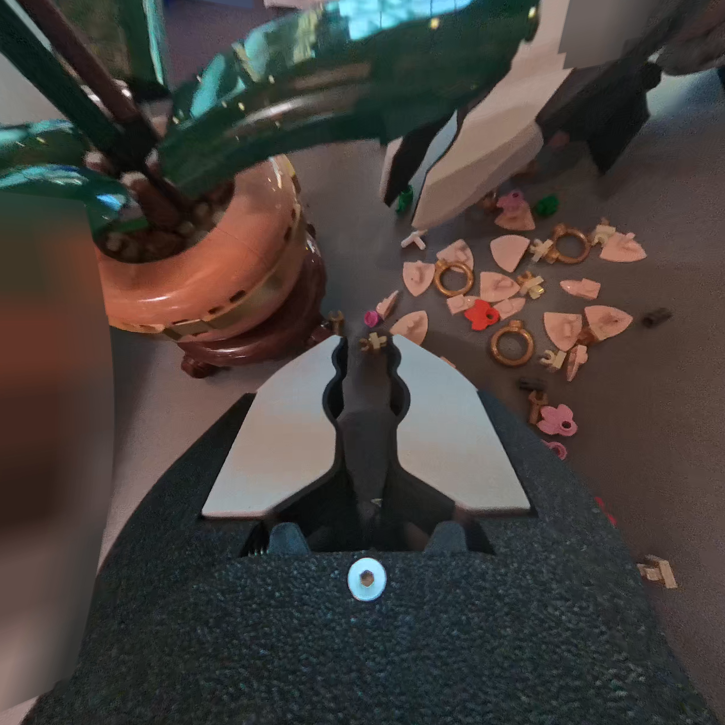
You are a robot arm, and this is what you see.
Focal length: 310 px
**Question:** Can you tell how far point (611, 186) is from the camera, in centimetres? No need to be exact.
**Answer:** 16cm.

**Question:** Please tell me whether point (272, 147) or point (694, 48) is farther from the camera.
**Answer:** Point (694, 48).

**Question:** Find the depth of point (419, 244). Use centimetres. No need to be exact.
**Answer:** 16cm.

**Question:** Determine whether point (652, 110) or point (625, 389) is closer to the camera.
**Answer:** Point (625, 389).

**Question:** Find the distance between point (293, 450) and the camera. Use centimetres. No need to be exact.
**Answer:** 8cm.

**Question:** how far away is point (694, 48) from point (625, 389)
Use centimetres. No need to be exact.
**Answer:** 16cm.

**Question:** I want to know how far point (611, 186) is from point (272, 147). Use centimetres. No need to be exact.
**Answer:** 18cm.

